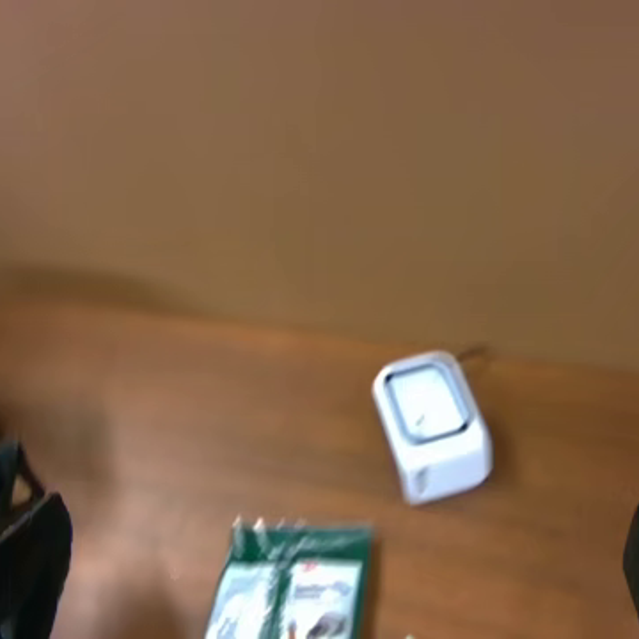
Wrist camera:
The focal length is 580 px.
(1) To keep a napkin apart from the white barcode scanner at 437,435, which side of the photo, left or right, should it be placed on?
Solution: left
(2) Calling sorted(objects, key=lambda o: o.y) on pixel coordinates with y pointing down, which is last, the long green packet at 295,570 or the white barcode scanner at 437,435?
Solution: the long green packet
(3) If the image were wrongly displayed as its mirror image, which way would one look from the long green packet at 295,570 to find the white barcode scanner at 437,435, left or right?
Solution: left
